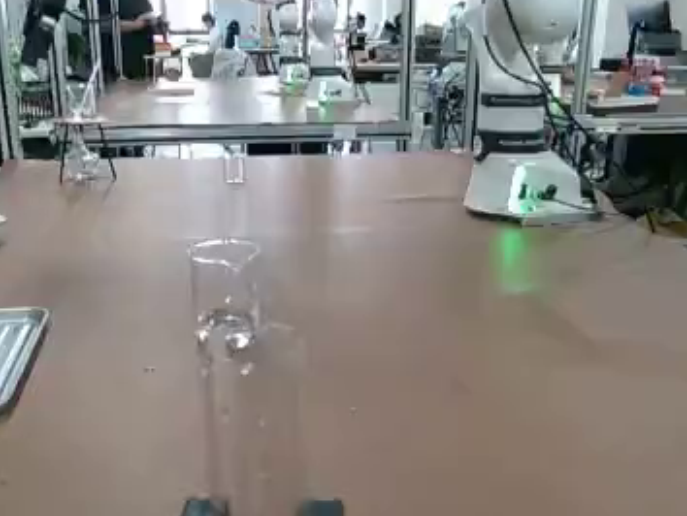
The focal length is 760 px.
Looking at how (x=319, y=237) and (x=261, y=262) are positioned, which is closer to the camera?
(x=261, y=262)

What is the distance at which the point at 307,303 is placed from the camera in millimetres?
906

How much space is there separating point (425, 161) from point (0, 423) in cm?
137.6

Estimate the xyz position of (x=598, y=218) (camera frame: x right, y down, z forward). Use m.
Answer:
(0.439, -0.068, 1.325)

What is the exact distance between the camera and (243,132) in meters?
2.55

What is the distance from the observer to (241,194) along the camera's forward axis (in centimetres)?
149.0

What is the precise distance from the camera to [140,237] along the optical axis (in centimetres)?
118.6

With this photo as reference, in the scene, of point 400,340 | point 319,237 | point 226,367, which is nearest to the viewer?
point 226,367

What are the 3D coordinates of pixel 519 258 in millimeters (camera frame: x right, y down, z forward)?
(250, 2, 1093)

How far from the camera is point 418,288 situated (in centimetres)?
96.6

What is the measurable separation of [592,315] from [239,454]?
0.81 meters

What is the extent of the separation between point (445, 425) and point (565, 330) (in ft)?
0.87

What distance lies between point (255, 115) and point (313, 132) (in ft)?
0.92

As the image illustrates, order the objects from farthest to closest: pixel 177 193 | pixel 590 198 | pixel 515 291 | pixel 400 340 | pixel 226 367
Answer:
pixel 177 193 → pixel 590 198 → pixel 515 291 → pixel 400 340 → pixel 226 367

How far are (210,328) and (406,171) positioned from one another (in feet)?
3.30

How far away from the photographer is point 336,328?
0.83m

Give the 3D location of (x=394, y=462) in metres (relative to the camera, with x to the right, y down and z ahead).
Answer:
(0.039, 0.158, 0.576)

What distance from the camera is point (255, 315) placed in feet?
2.78

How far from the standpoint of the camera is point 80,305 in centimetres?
88.8

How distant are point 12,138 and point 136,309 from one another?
4.106 ft

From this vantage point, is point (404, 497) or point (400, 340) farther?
point (400, 340)

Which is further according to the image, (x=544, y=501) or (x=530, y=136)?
(x=530, y=136)

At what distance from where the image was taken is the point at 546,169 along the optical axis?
1.32 metres
